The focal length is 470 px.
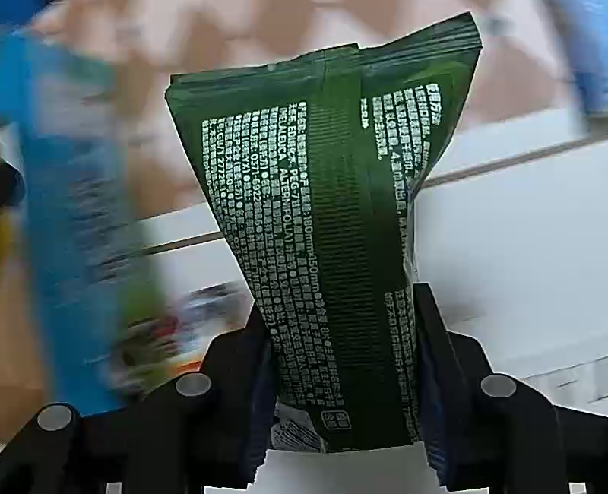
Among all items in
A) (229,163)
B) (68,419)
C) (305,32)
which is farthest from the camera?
(305,32)

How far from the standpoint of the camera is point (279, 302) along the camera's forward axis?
0.311ft

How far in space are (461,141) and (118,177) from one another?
0.23 metres

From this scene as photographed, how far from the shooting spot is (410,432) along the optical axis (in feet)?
0.34

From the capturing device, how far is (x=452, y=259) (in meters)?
0.25

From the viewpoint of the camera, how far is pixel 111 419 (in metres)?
0.08

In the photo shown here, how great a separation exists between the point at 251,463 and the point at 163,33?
305 millimetres

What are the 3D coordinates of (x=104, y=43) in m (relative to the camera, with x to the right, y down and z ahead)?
(-0.161, -0.152, 0.316)

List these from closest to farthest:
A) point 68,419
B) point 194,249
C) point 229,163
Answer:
point 68,419 < point 229,163 < point 194,249

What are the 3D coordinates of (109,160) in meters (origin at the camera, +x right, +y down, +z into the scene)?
(-0.136, -0.055, 0.299)

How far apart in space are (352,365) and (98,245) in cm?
22.7

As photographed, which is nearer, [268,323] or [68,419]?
[68,419]

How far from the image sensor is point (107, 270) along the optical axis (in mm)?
279

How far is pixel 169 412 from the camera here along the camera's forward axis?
74mm

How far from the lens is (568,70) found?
0.693 feet

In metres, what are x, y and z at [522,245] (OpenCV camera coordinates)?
(0.119, 0.002, 0.235)

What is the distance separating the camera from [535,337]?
0.24m

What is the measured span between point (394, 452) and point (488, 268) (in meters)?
0.13

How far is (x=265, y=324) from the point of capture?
10.1cm

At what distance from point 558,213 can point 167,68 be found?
269 mm

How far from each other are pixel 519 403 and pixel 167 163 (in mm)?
284

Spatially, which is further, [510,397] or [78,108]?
[78,108]

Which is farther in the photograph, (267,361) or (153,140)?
(153,140)
